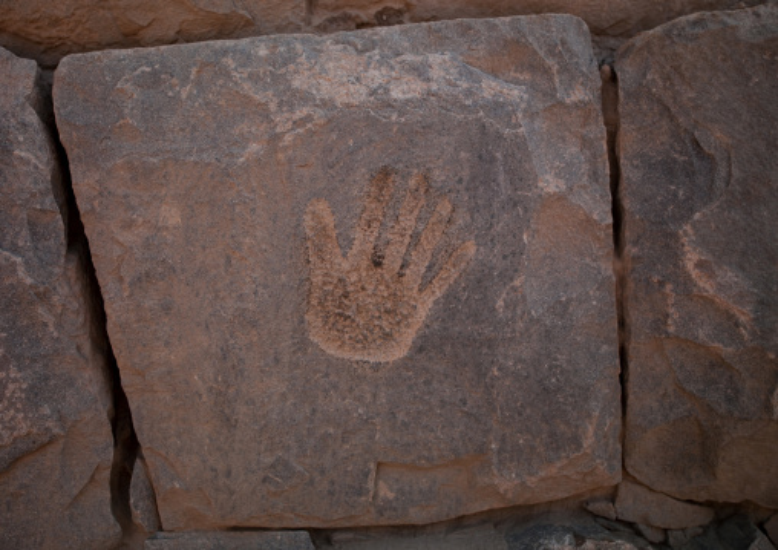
Give the depth of the handprint petroglyph relative to the camera.
(A) 4.050 m
(B) 0.954 m
(C) 1.966 m
(D) 8.344 m
Answer: (B)
What distance separates the spot at (769, 219) from the camera?
(A) 0.963 m
(B) 0.269 m
(C) 0.411 m
(D) 0.629 m
Answer: (A)
Depth to the dark brown rock at (336, 310), please.
(A) 0.958 m
(B) 4.293 m
(C) 9.087 m
(D) 2.028 m
Answer: (A)
distance camera the spot at (526, 357)
(A) 4.424 m
(B) 0.964 m
(C) 9.478 m
(D) 2.065 m
Answer: (B)
Please report the distance between the lens and the spot at (421, 49).
(A) 0.955 m
(B) 0.602 m
(C) 0.379 m
(D) 1.516 m
Answer: (A)
What is the distance between the camera and the spot at (19, 417)?
(A) 0.558 m
(B) 1.616 m
(C) 0.950 m
(D) 2.750 m
Answer: (C)
